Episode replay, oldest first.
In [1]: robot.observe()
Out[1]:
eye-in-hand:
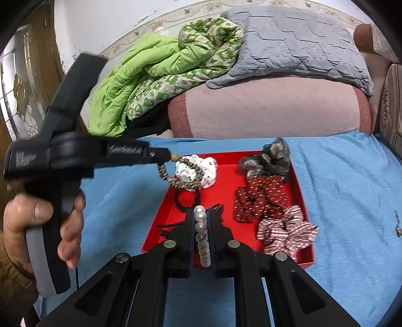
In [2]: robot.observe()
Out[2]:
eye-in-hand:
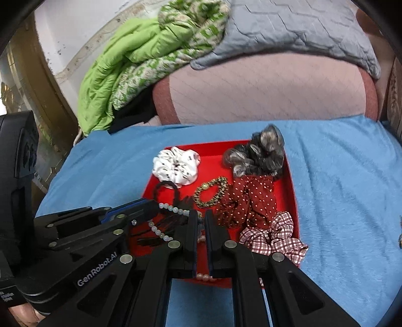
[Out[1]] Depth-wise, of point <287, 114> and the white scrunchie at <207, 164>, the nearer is the white scrunchie at <207, 164>.
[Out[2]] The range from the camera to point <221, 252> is 3.0 inches.
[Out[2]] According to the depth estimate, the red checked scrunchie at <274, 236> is 5.8 inches from the camera.
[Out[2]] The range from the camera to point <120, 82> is 18.5 inches.
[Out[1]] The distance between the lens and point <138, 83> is 21.3 inches.
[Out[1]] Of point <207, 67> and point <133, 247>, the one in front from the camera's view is point <133, 247>.
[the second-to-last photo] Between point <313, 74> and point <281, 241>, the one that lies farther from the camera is point <313, 74>.
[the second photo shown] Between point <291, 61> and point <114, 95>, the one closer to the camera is point <291, 61>.
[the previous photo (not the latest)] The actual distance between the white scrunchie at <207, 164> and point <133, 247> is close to 8.2 inches.
